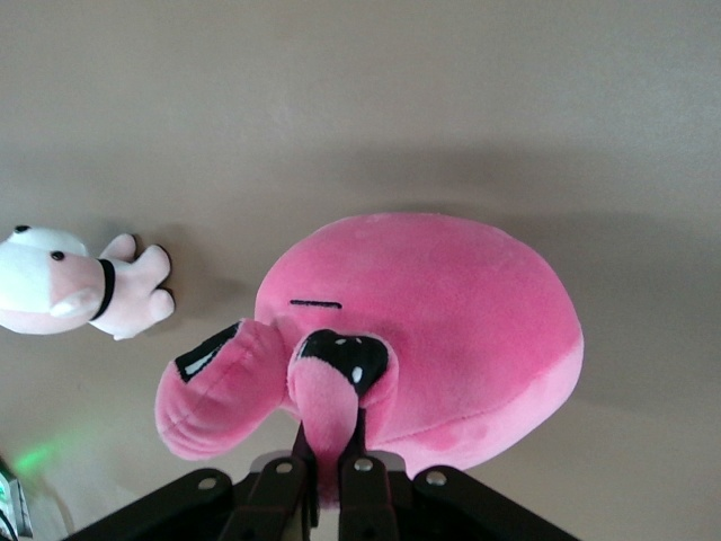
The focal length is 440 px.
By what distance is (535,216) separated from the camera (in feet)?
1.133

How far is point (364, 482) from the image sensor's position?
109 mm

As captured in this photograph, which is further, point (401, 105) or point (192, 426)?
point (401, 105)

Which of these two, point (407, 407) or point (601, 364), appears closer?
point (407, 407)

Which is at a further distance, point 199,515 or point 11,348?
point 11,348

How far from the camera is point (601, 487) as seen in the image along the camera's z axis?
0.384 m

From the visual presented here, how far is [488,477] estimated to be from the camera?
1.410 ft

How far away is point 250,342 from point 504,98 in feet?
0.890

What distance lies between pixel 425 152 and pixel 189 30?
10.90 inches

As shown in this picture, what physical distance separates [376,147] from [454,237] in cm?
17.2

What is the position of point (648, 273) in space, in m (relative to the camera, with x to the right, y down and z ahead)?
(0.213, 0.001, 0.323)

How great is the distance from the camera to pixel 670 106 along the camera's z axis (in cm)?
29.0

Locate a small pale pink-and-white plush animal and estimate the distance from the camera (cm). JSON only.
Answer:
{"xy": [68, 289], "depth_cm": 42.7}

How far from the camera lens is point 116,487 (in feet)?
2.485

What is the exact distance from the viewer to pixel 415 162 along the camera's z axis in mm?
375

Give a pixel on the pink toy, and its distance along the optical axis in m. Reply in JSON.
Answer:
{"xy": [428, 327], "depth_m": 0.197}

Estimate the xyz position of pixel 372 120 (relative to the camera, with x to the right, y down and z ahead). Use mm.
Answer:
(8, -133, 381)

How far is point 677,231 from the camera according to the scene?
0.308 metres

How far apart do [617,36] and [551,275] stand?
0.180 m
